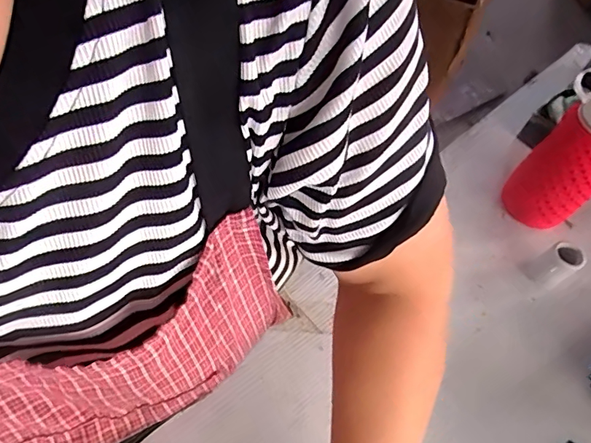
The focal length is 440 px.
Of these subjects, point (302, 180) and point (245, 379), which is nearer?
point (302, 180)

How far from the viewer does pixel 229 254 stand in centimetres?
24.2

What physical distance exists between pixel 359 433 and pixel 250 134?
24.5 cm

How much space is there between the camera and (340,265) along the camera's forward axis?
28.8 cm

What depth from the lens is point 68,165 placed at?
0.172m

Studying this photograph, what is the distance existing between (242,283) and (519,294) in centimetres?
50.5

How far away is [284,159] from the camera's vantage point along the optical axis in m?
0.227

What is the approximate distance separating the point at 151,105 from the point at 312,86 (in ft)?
0.250

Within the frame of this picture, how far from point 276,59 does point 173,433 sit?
445 millimetres

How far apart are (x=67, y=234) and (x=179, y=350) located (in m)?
0.091

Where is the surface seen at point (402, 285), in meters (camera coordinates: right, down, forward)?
(0.072, 0.044, 0.305)

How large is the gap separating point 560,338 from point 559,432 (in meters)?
0.116

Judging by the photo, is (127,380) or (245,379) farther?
(245,379)

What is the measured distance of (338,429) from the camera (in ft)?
1.148

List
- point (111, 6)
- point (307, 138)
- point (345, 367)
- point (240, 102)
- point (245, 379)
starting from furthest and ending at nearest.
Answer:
point (245, 379)
point (345, 367)
point (307, 138)
point (240, 102)
point (111, 6)

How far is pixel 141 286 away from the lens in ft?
0.731

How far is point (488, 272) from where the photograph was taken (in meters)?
0.652

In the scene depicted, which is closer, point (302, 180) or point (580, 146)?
point (302, 180)

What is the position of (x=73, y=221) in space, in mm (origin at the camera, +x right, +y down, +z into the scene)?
(-95, 0, 184)

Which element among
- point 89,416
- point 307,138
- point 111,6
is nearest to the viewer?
point 111,6

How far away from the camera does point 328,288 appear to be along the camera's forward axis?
60.3 centimetres

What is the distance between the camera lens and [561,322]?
60.3 centimetres

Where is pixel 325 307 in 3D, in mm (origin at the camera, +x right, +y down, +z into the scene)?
(39, 115, 598)
